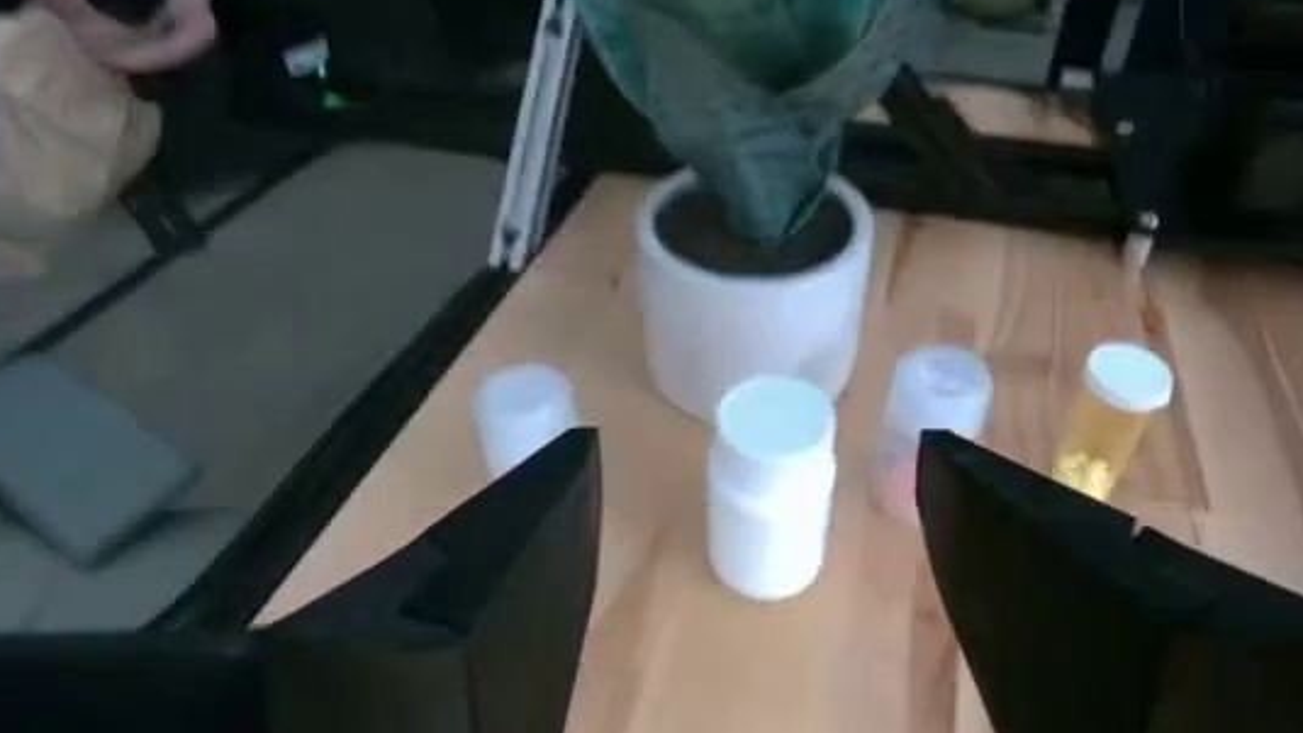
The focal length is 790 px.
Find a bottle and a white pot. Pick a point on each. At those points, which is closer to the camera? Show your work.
Bottle: pixel (770, 454), depth ≈ 22.6 cm
White pot: pixel (734, 325), depth ≈ 29.2 cm
Depths: 22.6 < 29.2
Closer: bottle
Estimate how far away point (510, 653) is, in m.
0.068
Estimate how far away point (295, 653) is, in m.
0.038
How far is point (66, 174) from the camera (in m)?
0.531
